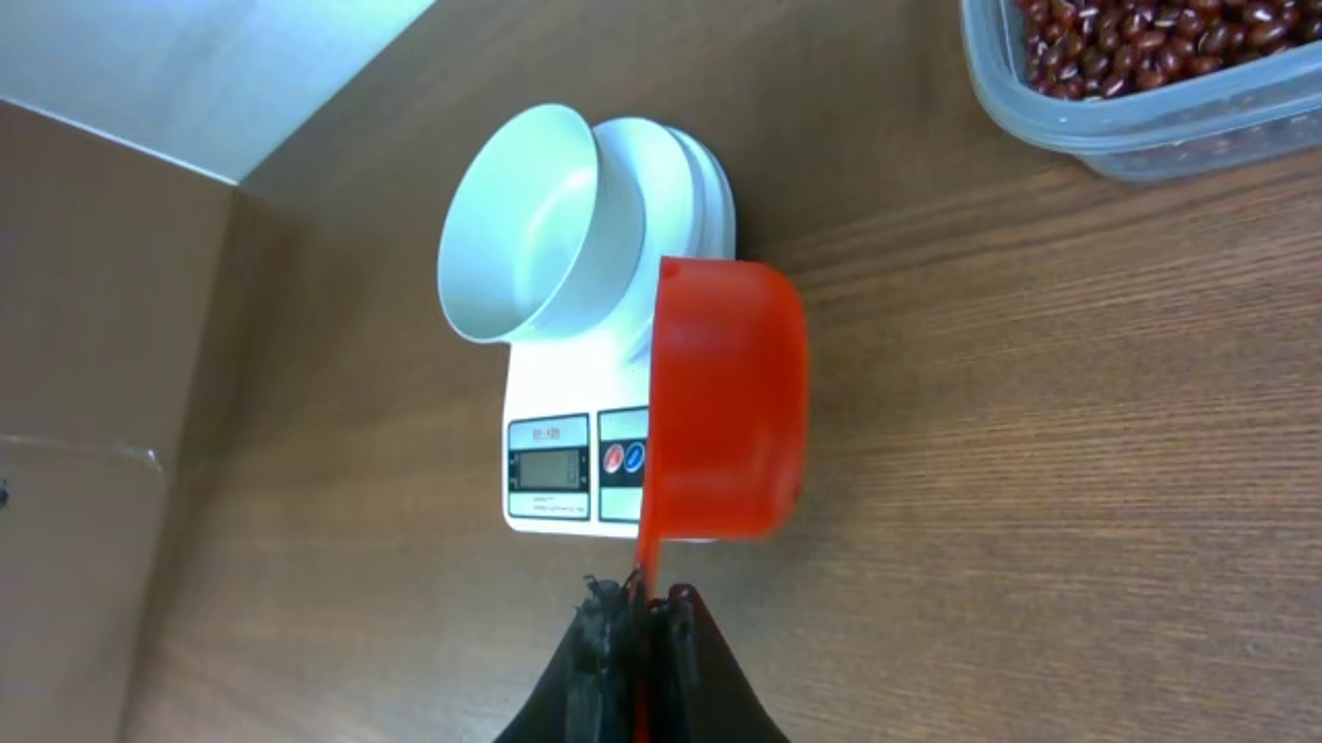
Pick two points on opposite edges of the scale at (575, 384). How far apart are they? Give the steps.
True size ≈ 22.2 cm
Edge pixels: (543, 532), (680, 132)
Apparent size = √((680 − 543)² + (532 − 132)²) = 423 px
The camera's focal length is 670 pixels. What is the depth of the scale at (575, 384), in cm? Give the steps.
Depth = focal length × true size / apparent size = 670 × 22.2 / 423 = 35.2 cm
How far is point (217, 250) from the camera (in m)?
0.96
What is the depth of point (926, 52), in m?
0.29
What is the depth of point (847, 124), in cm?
31.2
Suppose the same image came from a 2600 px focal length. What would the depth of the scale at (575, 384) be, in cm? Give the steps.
Depth = focal length × true size / apparent size = 2600 × 22.2 / 423 = 136.5 cm
